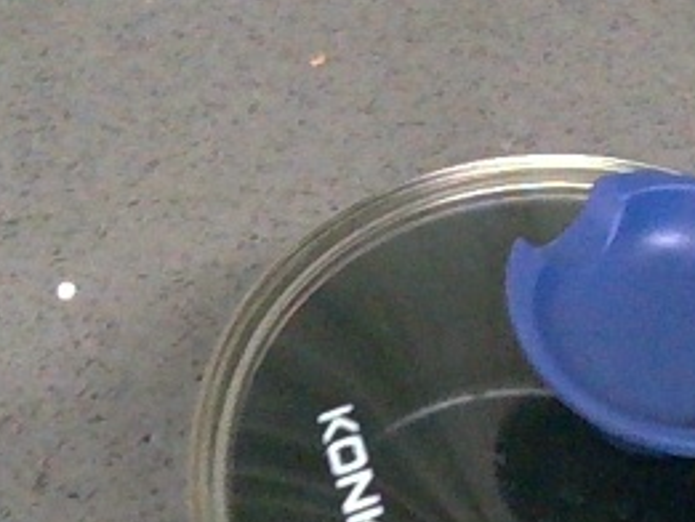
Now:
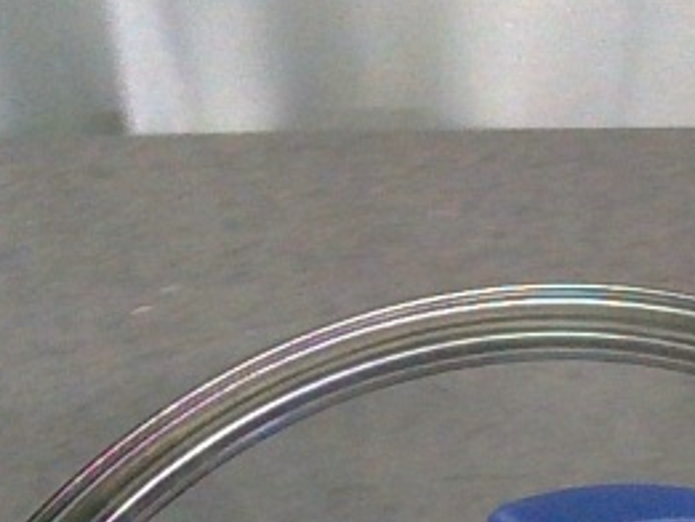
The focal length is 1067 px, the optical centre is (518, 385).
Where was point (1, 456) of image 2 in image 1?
out of view
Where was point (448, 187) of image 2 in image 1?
out of view
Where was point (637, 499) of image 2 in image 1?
moved
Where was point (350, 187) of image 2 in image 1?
out of view
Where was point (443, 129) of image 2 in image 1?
out of view
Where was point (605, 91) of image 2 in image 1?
out of view
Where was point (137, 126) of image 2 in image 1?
out of view
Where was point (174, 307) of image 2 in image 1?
out of view
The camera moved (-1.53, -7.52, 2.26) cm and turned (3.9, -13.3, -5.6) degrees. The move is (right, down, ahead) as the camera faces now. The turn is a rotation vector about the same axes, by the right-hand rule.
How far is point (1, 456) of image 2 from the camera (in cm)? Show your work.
Same point in image 1: out of view, so can't triangulate
Estimated depth ≈ 36.4 cm
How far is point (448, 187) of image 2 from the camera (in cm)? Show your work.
Same point in image 1: out of view, so can't triangulate
Estimated depth ≈ 46.5 cm
